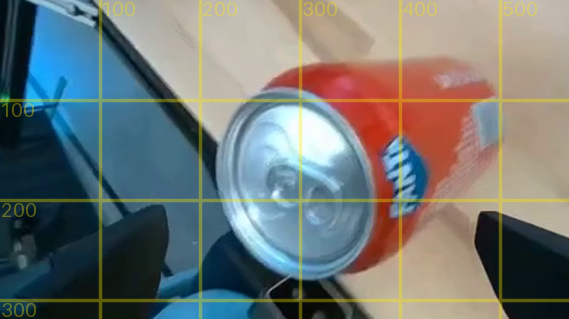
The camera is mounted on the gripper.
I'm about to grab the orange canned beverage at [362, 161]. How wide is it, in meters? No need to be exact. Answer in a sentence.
It measures about 0.06 m.

